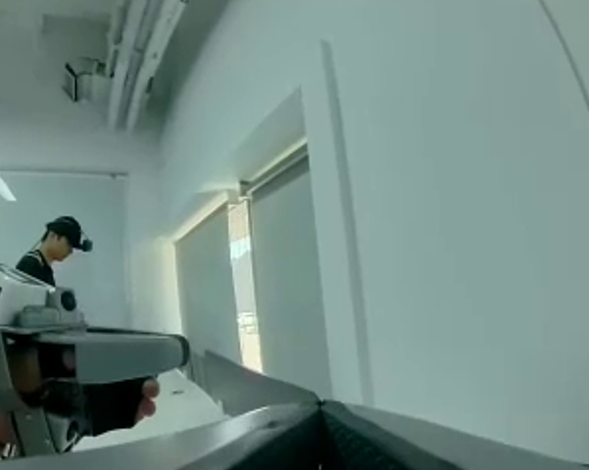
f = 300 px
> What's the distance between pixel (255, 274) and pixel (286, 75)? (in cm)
88.6
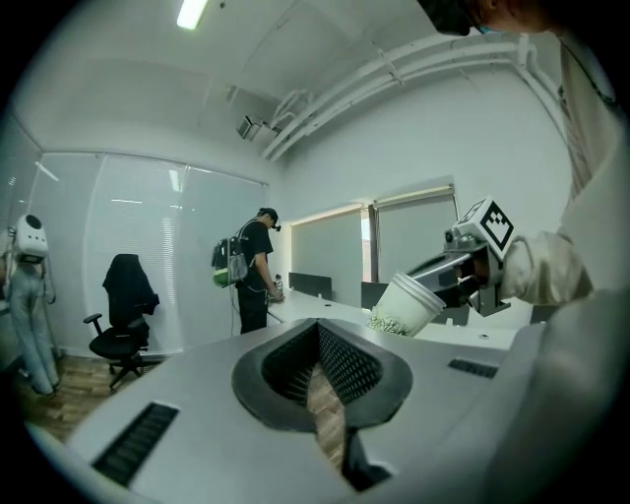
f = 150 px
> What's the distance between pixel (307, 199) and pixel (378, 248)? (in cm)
112.4
